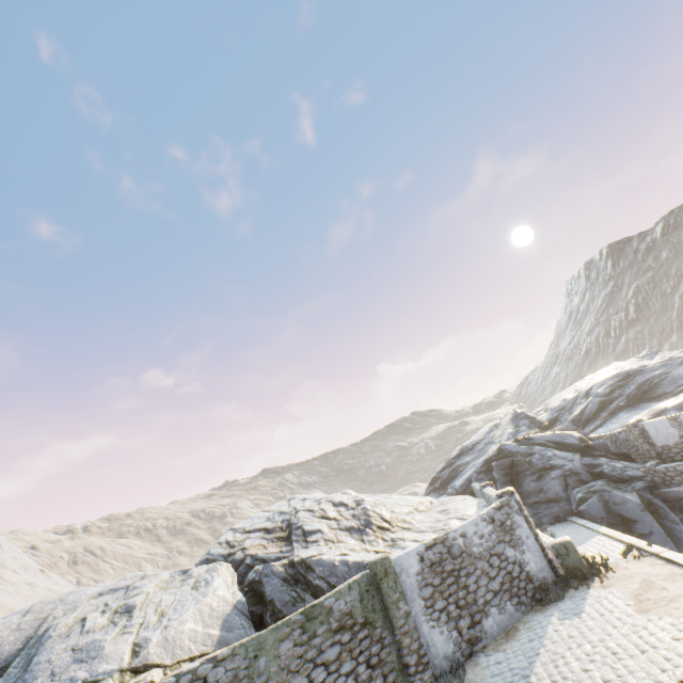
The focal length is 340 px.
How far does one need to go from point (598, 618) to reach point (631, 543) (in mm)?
4399

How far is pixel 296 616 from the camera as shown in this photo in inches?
354

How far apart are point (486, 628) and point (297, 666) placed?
225 inches

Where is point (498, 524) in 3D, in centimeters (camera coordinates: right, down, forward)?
(556, 647, 1207)

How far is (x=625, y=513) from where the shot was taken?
16.6m

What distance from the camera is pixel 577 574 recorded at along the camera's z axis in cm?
1145

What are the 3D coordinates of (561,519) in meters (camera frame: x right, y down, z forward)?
(11.96, 9.64, 18.53)

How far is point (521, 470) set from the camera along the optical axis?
70.1ft

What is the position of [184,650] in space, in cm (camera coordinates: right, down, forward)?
(-440, 864, 955)

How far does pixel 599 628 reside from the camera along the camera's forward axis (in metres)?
8.67

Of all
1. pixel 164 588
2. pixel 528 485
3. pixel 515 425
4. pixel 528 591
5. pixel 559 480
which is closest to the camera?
pixel 528 591

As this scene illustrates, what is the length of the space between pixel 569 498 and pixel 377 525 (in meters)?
10.6

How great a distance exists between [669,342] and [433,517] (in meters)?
93.2

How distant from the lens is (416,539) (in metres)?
16.1

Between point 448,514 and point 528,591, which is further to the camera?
point 448,514

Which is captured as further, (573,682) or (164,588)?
(164,588)

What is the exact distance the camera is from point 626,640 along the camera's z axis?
784cm

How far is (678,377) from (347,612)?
100ft

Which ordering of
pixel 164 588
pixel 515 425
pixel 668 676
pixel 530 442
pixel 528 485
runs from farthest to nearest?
pixel 515 425 > pixel 530 442 > pixel 528 485 > pixel 164 588 > pixel 668 676

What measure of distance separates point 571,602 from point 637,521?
931 centimetres

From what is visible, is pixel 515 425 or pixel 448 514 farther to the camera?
pixel 515 425

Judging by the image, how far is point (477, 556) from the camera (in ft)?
36.9

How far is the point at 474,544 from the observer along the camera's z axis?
11430mm
